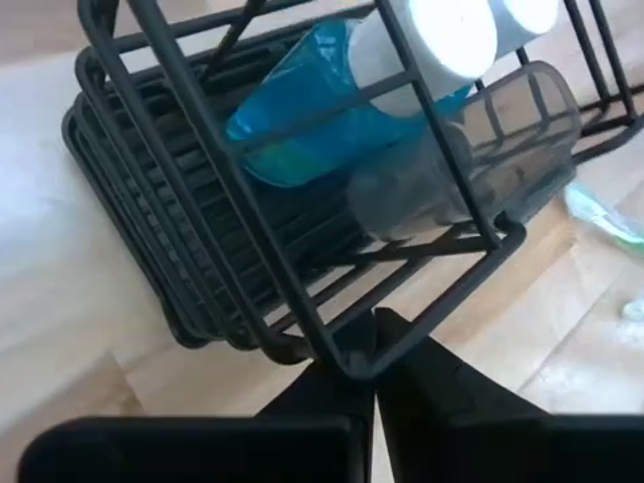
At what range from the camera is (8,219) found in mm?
129

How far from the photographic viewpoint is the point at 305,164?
13.3 cm

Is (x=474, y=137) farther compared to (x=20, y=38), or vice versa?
(x=20, y=38)

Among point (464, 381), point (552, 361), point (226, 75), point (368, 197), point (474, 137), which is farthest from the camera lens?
point (552, 361)

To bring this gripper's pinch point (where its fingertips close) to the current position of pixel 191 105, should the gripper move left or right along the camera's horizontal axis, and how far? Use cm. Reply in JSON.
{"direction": "left", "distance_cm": 3.3}

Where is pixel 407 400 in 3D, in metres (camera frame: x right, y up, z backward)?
(0.015, -0.027, -0.073)

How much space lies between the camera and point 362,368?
0.07 m

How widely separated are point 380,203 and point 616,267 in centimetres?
26.2

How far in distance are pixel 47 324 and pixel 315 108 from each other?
10.1 centimetres

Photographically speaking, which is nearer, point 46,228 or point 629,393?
point 46,228

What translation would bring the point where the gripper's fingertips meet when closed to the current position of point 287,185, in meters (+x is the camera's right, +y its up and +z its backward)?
(-0.026, 0.040, -0.044)

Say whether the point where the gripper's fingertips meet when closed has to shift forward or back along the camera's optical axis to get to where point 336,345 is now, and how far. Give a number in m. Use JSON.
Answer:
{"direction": "back", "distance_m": 0.028}

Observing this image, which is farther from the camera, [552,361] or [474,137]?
[552,361]

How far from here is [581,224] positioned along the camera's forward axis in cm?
28.0

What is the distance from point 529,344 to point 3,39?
267mm

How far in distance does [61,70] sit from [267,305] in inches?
3.90

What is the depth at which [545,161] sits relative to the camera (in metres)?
0.10

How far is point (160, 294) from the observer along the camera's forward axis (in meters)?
0.14

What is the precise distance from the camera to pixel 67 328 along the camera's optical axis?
5.25 inches

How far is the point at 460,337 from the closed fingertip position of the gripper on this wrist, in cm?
12.4

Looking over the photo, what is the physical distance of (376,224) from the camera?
0.12 metres

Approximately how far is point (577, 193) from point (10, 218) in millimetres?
302

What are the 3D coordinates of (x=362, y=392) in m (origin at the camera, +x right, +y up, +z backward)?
(0.006, -0.023, -0.065)

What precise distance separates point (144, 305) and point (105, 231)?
1.05 inches

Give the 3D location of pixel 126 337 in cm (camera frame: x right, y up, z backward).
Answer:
(-6.3, -3.1, -14.1)

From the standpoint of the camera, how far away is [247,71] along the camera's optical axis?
6.20 inches

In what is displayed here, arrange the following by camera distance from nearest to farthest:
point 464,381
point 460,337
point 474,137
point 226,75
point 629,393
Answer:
point 464,381 → point 474,137 → point 226,75 → point 460,337 → point 629,393
